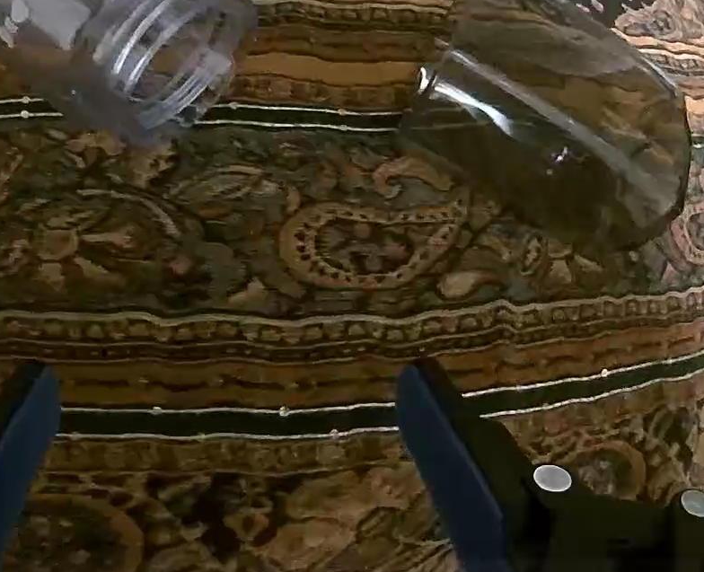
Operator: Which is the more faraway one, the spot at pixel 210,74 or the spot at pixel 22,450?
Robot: The spot at pixel 210,74
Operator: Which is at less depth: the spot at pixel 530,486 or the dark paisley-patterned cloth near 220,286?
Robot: The spot at pixel 530,486
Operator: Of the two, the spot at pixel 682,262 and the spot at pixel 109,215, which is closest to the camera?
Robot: The spot at pixel 109,215
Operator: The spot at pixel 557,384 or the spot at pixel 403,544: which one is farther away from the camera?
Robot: The spot at pixel 557,384
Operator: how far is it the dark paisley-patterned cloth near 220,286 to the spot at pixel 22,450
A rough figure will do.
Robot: Approximately 8 centimetres
